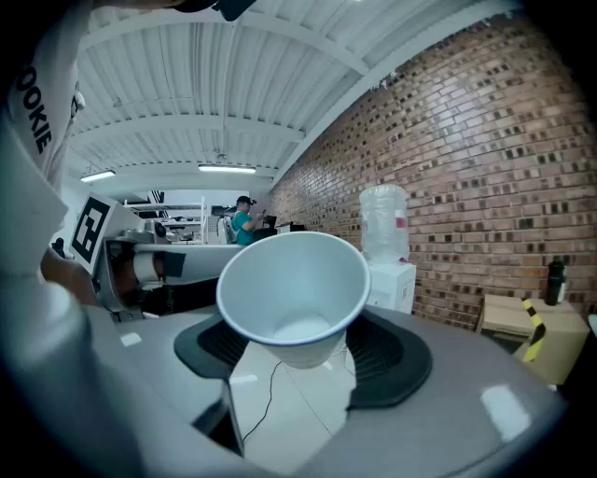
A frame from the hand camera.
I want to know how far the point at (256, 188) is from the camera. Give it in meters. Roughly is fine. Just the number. 3.6
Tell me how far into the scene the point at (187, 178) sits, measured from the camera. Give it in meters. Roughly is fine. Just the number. 2.7
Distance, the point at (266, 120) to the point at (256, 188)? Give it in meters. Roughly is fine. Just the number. 2.0
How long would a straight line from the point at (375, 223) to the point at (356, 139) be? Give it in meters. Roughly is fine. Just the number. 1.0
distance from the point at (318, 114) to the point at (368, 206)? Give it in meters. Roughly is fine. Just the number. 1.8
